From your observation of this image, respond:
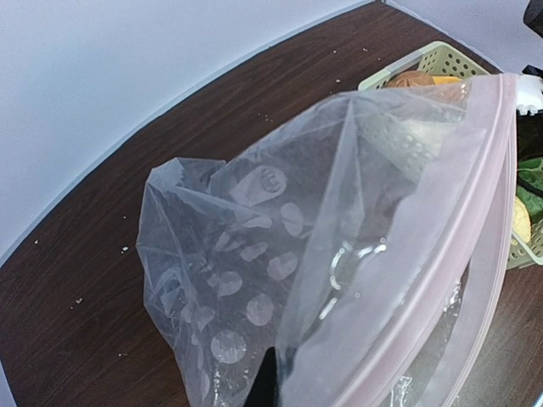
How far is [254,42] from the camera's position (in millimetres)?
485

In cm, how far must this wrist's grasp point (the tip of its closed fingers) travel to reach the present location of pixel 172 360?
25.7

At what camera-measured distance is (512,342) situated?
243 mm

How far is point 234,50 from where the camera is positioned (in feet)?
1.55

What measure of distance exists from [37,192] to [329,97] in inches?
20.54

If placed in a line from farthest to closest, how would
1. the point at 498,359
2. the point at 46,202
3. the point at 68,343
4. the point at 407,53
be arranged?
the point at 407,53 > the point at 46,202 > the point at 68,343 > the point at 498,359

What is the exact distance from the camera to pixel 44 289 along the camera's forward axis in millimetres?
335

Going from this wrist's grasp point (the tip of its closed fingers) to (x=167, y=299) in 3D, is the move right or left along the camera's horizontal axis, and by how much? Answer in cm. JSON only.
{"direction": "left", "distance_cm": 13.3}

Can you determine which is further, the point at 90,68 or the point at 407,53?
the point at 407,53

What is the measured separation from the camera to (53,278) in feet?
1.12

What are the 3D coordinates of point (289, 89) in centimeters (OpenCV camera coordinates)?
(1.8, -19.7, 42.8)

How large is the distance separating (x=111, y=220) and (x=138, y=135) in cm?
15.4

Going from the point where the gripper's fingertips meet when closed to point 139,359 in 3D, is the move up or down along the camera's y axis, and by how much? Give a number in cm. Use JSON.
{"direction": "down", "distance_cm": 12.6}

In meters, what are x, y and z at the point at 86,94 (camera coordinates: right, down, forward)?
(-0.295, -0.181, 0.344)

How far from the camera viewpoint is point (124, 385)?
274mm

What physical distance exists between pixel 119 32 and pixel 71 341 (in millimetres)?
446

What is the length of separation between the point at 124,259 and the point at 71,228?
5.15 inches

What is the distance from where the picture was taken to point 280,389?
0.219 feet

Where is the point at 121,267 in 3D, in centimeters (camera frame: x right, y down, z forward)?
(-20.9, 7.3, 33.7)

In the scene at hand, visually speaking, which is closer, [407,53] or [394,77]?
[394,77]

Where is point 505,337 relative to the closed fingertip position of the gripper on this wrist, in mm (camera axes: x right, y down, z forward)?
(274, 99, 154)

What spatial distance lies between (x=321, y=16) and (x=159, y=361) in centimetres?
69.2

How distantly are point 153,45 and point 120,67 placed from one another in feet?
0.21

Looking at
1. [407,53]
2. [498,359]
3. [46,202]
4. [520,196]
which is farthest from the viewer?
[407,53]

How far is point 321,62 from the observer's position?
450 mm

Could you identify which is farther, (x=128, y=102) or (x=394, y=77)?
(x=128, y=102)

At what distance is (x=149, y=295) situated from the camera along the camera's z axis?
0.32m
